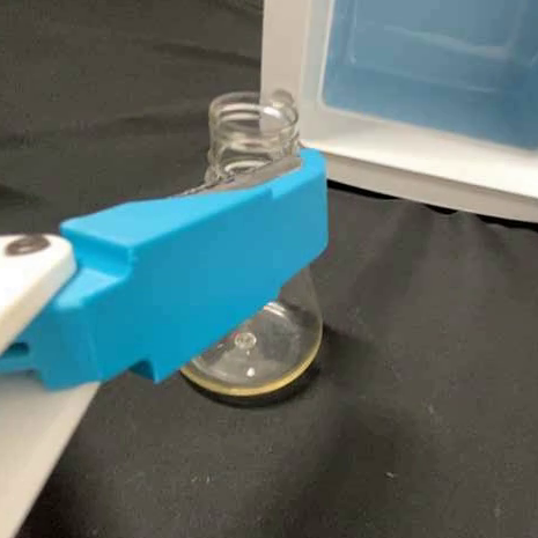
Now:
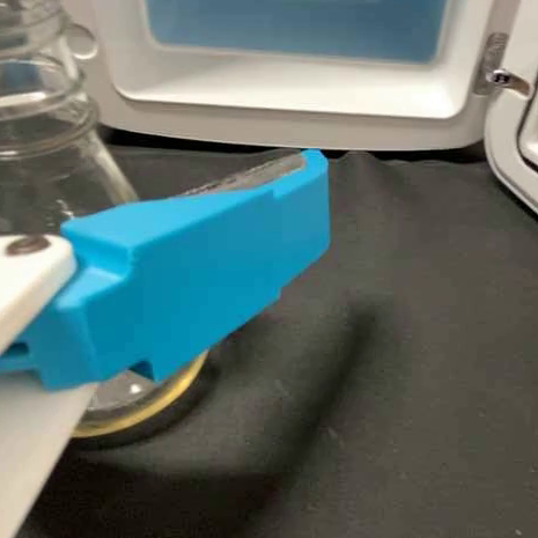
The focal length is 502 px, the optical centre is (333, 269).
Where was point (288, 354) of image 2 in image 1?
[401, 352]
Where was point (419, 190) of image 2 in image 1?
[512, 252]
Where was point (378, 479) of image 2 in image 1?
[460, 448]
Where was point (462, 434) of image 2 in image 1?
[525, 434]
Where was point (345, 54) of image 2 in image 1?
[466, 134]
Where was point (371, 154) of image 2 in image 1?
[478, 216]
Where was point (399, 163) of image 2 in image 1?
[499, 227]
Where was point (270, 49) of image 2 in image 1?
[407, 121]
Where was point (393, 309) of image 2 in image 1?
[482, 337]
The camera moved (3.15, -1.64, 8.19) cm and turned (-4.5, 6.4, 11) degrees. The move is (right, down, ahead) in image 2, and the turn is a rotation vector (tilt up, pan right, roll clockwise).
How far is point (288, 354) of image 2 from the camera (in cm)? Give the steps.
Match in image 1: (401, 352)
Lens distortion: small
Corrected for the turn = (401, 352) rotated by (4.5, -6.4, -11) degrees = (355, 303)
Shift in x = 355 - 288 = 67 px
Pixels from centre = 355 - 333 = 22 px
Depth = (focal length * move right - pixels from centre * move ahead) / shift = (502 * 3.15 - 22 * 8.19) / 67 = (1581.3 - 180.18) / 67 = 1401.12 / 67 = 20.9 cm
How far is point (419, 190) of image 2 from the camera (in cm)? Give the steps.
Match in image 1: (512, 252)
Lens distortion: small
Corrected for the turn = (512, 252) rotated by (4.5, -6.4, -11) degrees = (442, 186)
Shift in x = 442 - 419 = 23 px
Pixels from centre = 442 - 333 = 109 px
Depth = (focal length * move right - pixels from centre * move ahead) / shift = (502 * 3.15 - 109 * 8.19) / 23 = (1581.3 - 892.71) / 23 = 688.59 / 23 = 29.9 cm
